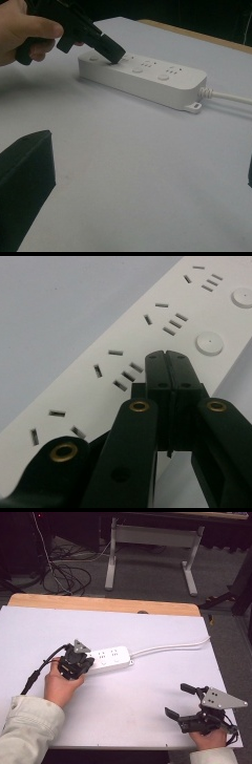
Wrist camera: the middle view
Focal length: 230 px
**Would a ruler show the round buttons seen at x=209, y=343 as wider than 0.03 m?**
nope

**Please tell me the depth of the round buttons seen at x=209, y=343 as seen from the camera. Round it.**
It's roughly 0.13 m from the lens.

